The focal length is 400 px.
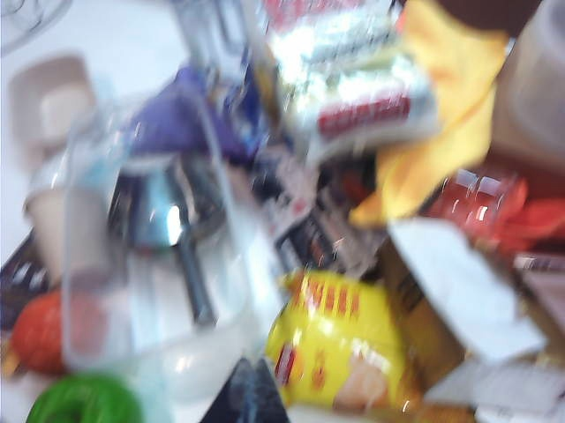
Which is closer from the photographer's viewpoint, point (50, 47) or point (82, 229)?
point (82, 229)

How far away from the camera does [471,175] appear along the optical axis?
1.075 feet

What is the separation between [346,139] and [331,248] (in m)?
0.117

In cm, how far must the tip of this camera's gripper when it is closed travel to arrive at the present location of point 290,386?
21.1

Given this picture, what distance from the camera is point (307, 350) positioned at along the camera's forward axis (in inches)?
11.56

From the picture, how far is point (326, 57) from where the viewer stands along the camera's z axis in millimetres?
312

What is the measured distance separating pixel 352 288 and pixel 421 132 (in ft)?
0.452

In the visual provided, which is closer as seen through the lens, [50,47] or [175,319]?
[175,319]

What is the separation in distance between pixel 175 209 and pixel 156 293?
0.087 metres

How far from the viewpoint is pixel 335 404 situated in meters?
0.283

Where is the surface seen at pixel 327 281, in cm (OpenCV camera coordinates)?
(3.3, 5.9, 33.1)

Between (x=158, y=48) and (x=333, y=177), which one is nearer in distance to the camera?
(x=333, y=177)

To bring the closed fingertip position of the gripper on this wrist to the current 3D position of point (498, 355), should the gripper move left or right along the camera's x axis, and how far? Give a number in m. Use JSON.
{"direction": "right", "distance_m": 0.126}

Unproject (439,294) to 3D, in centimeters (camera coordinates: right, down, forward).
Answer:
(9.8, 5.5, 26.1)

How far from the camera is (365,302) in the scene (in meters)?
0.319

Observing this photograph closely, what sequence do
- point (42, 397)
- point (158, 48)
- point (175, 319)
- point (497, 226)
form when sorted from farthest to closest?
point (158, 48)
point (175, 319)
point (497, 226)
point (42, 397)

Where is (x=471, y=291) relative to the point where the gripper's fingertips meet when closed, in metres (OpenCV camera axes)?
(0.130, 0.016, 0.168)

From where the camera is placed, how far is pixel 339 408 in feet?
0.938

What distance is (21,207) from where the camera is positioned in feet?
1.631

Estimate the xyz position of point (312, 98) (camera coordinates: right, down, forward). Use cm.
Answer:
(1.9, -8.4, 29.9)

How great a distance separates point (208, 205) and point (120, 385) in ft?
0.597

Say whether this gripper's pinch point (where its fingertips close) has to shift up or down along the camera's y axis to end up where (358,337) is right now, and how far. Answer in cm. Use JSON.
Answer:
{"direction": "down", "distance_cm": 5.7}

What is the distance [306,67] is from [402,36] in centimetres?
7.8

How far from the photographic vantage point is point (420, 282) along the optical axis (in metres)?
0.275

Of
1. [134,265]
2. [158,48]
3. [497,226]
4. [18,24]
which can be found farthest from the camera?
[18,24]

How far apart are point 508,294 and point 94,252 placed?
0.361 meters

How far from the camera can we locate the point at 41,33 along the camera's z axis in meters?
0.727
